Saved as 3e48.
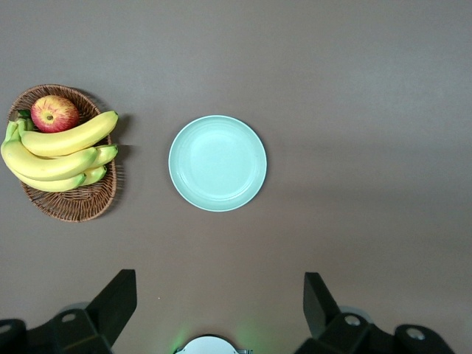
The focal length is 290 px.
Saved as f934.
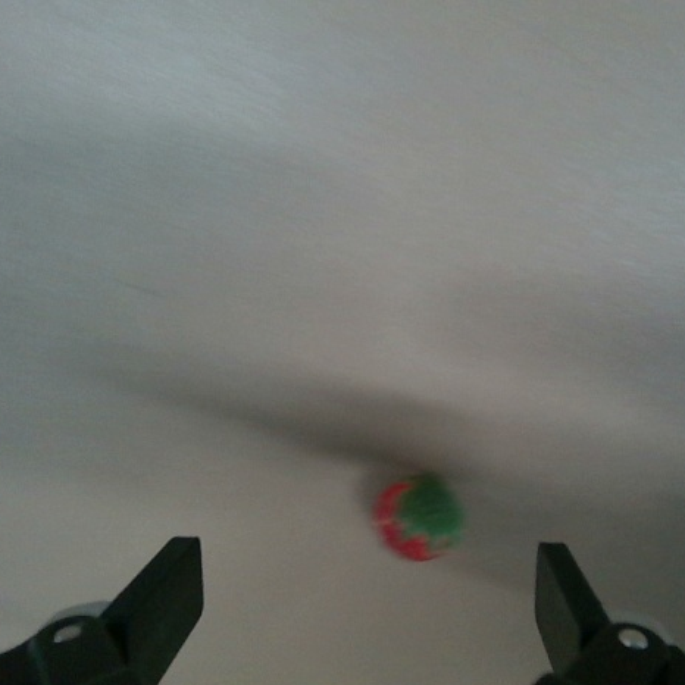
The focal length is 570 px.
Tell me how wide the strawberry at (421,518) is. 3.2 centimeters
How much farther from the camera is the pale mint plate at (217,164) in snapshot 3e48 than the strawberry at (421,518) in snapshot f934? 39.3 centimeters
